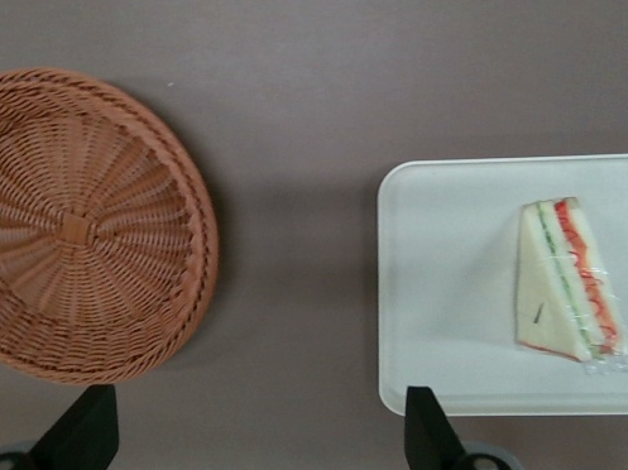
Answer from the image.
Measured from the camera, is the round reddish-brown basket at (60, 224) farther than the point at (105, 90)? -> yes
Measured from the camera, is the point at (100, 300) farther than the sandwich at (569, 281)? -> yes
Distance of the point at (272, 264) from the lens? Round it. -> 19 inches
